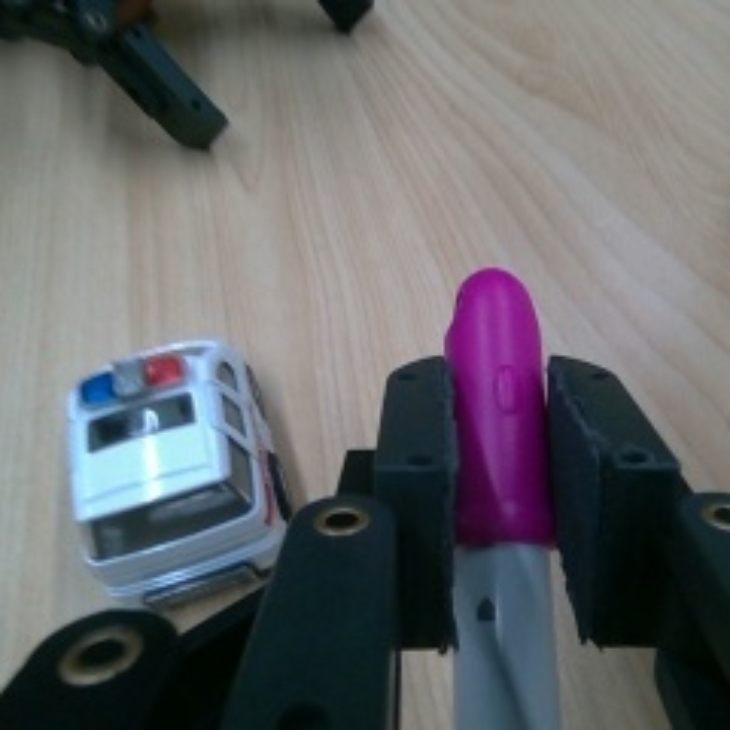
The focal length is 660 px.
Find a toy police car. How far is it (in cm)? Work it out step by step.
Location: (171, 457)
Edge pixels: (137, 354), (203, 585)
Apparent span = √((203 - 137)² + (585 - 354)²) = 240 px
Real span ≈ 5.0 cm
Distance from the camera = focal length × real span / apparent span = 660 × 5.0 / 240 = 13.8 cm
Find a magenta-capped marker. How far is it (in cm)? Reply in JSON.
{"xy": [500, 412], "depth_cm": 10.0}
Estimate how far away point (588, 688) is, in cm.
13.8
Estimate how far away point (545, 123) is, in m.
0.250
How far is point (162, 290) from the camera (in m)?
0.202
